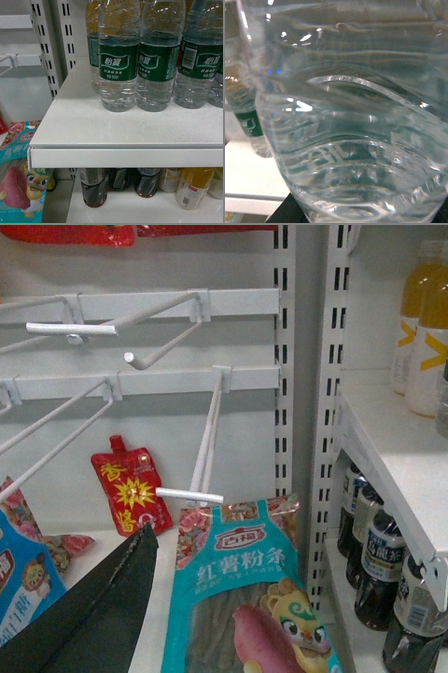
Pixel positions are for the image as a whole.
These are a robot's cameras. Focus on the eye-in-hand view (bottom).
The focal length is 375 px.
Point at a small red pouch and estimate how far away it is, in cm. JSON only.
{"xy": [128, 486], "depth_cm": 58.3}
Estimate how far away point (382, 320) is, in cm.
51.1
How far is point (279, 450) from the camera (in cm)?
61.5
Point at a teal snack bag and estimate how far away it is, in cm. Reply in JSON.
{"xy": [249, 598], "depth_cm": 45.0}
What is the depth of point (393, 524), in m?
0.452
